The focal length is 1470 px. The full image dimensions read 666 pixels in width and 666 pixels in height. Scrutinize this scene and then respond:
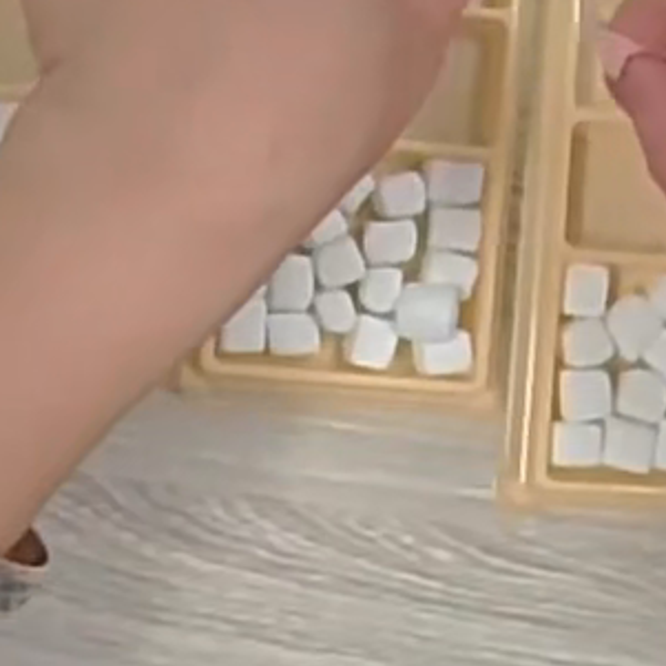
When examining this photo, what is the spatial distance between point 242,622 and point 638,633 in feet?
0.325

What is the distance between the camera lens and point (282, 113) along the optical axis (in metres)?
0.263

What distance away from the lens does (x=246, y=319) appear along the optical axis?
349mm

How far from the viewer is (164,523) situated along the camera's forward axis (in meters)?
0.356

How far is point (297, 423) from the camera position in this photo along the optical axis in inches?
14.05

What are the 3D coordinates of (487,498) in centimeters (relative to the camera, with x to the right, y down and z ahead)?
(3.8, 4.1, 36.3)

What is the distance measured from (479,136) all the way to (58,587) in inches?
5.85

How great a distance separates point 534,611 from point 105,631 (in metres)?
0.105

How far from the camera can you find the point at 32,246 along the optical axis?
261mm

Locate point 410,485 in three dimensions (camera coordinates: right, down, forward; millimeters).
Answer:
(19, 37, 361)

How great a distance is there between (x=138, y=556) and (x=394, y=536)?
0.203 ft

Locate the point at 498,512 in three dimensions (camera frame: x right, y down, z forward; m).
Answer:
(0.041, 0.044, 0.364)

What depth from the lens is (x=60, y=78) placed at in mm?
270

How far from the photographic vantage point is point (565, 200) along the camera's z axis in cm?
35.7

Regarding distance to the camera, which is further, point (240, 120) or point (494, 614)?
point (494, 614)

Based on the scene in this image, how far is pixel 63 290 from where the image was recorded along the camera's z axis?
25.9cm

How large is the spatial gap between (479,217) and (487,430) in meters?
0.052

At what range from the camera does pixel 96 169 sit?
0.262 meters

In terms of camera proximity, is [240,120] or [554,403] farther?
[554,403]

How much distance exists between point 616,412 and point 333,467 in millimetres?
71
